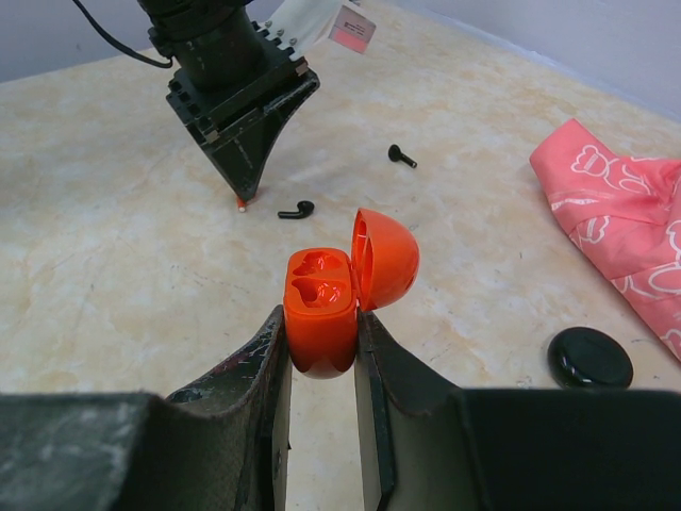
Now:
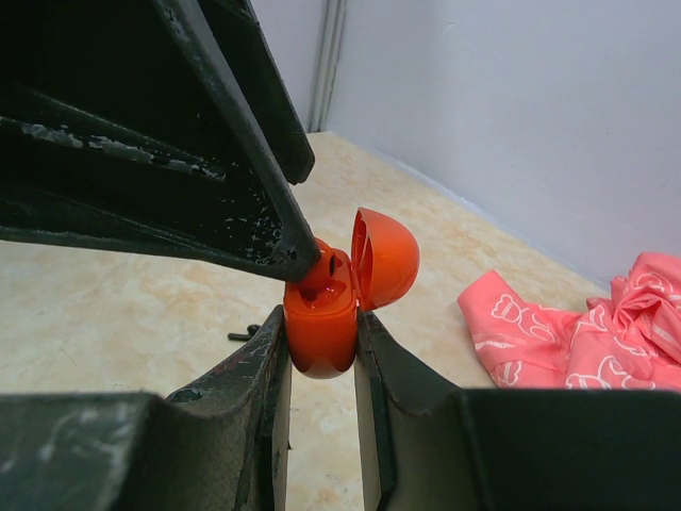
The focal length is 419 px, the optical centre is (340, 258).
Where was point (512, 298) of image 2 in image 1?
[597, 149]
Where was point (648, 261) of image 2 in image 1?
out of view
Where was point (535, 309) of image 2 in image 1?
[626, 160]
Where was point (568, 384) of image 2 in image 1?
[670, 233]
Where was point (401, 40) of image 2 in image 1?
out of view
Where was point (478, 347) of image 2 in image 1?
[555, 207]
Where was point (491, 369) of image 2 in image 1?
[570, 230]
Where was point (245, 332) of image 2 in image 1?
[296, 210]
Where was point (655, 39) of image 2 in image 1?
out of view
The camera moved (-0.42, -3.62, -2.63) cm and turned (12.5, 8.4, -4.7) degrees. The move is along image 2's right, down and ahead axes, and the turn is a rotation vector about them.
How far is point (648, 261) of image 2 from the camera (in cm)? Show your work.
In image 1: out of view, so can't triangulate
Depth by eye: about 40.5 cm
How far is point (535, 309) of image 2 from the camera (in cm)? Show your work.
In image 1: (626, 160)
Lens distortion: small
Corrected for the turn = (626, 160) rotated by (-12.5, -8.4, 4.7) degrees = (542, 276)
Disparity in y = 276 - 309 = -33 px
Pixels from centre = 276 - 258 = 18 px
Depth = (focal length * move down - pixels from centre * move ahead) / disparity = (419 * (-3.62) - 18 * (-2.63)) / (-33) = (-1516.78 - (-47.34)) / (-33) = -1469.44 / (-33) = 44.5 cm
